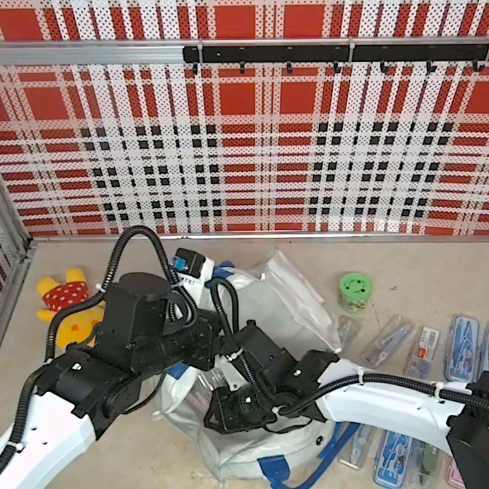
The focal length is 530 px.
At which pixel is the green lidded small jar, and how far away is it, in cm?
(355, 288), 108.3 cm
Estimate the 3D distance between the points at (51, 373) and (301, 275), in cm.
48.3
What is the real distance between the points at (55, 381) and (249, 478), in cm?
31.8
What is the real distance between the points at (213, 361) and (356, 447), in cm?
37.1
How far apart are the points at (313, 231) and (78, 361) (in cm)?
84.3
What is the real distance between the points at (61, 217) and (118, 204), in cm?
14.6
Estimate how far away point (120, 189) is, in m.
1.188
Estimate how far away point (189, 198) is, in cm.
121.6
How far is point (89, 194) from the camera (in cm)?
119.1
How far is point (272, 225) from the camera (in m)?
1.281
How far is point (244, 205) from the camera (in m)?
1.242
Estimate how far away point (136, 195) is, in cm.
120.6
